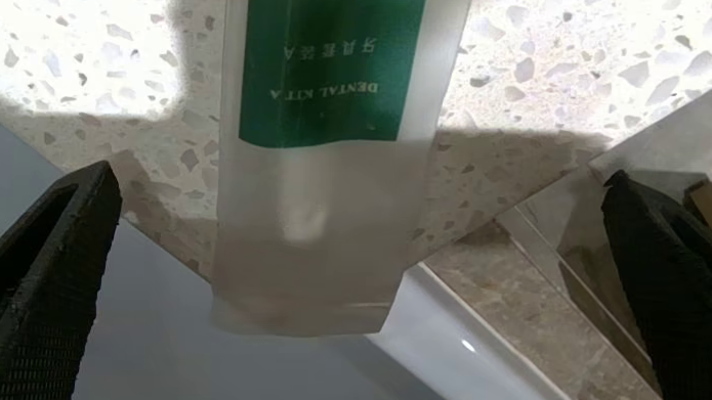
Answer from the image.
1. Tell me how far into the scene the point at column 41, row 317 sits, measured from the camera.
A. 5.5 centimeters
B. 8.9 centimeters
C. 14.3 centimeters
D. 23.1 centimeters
B
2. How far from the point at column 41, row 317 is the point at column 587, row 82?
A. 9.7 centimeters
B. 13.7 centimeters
A
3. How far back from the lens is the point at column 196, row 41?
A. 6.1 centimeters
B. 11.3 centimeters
B
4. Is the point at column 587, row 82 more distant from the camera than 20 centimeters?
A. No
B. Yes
A
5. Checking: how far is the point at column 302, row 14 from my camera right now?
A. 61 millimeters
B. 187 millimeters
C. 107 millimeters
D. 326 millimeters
C
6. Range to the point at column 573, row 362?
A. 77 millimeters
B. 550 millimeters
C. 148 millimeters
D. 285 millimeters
B
